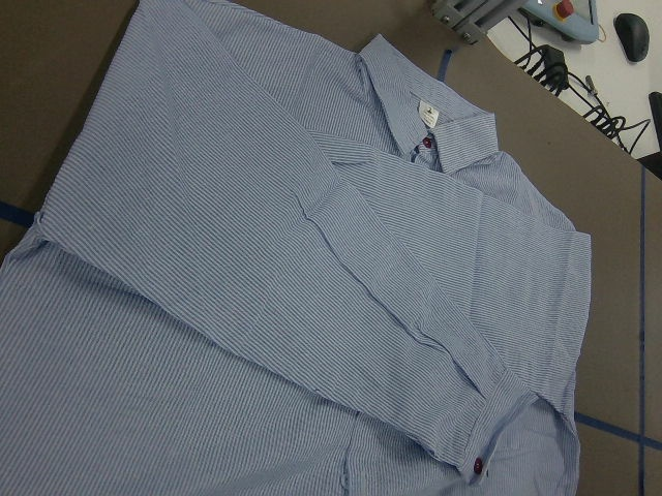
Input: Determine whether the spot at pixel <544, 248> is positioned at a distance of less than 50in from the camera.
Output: yes
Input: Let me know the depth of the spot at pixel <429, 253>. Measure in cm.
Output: About 46.3cm.
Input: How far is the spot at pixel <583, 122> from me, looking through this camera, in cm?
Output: Its depth is about 67.2cm.
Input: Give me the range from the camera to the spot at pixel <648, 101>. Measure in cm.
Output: 102.7cm.
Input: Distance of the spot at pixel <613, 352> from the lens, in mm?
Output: Roughly 596mm.
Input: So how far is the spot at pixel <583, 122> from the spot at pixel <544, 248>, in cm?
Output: approx 23.8cm
